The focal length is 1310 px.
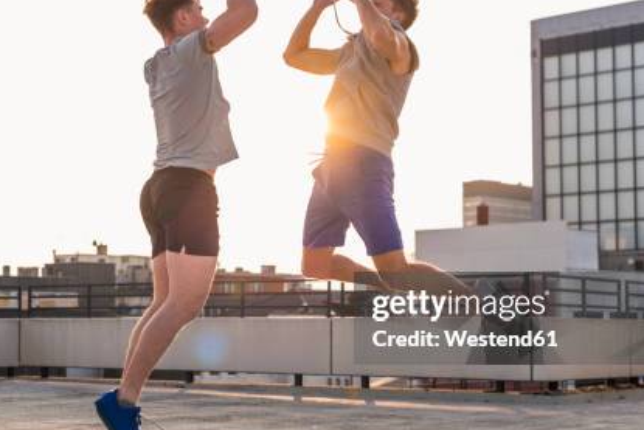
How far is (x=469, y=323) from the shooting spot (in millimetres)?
18509

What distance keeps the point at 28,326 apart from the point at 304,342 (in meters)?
6.10

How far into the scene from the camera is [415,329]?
731 inches

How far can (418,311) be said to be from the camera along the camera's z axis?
62.4 feet

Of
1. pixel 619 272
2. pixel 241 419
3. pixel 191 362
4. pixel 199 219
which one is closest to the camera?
pixel 199 219

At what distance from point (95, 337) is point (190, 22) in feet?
58.0

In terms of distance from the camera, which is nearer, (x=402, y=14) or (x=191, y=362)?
(x=402, y=14)

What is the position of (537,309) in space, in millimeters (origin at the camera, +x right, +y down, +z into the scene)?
(3017, 1325, 18516)

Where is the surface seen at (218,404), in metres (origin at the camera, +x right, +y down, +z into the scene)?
(-1.26, 2.29, 15.86)

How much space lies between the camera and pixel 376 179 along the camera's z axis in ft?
15.8

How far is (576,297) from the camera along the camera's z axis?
203ft

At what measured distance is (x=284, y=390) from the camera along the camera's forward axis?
1862cm

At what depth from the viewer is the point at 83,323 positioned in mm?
22277

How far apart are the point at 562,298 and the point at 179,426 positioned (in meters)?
51.8

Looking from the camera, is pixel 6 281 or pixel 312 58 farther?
pixel 6 281

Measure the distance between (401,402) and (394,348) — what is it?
1755 mm

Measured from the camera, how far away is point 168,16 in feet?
16.5

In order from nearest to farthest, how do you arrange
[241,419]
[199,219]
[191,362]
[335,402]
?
[199,219] < [241,419] < [335,402] < [191,362]

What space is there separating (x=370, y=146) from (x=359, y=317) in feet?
47.7

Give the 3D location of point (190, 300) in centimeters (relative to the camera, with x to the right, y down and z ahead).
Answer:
(-49, 31, 482)

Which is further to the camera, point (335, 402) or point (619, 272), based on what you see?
point (619, 272)

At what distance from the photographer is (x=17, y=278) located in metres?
78.6

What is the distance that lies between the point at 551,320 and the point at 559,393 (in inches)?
40.8
